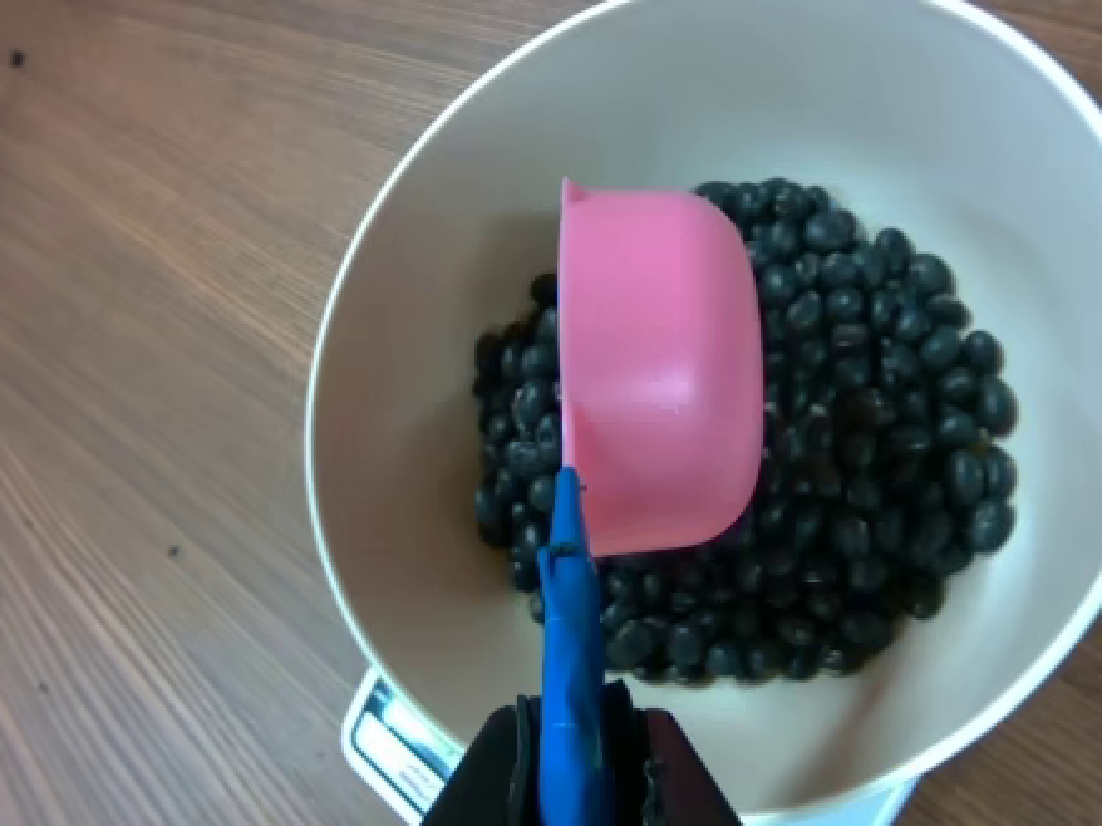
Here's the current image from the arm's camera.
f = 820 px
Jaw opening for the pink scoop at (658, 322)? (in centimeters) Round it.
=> Just about 4 cm.
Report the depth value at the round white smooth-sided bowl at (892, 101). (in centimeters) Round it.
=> About 17 cm from the camera.
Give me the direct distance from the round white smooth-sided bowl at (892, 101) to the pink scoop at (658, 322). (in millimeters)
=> Close to 79 mm.
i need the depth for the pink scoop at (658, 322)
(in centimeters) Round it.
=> 14 cm, roughly.
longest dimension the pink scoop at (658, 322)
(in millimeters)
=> About 67 mm, I think.
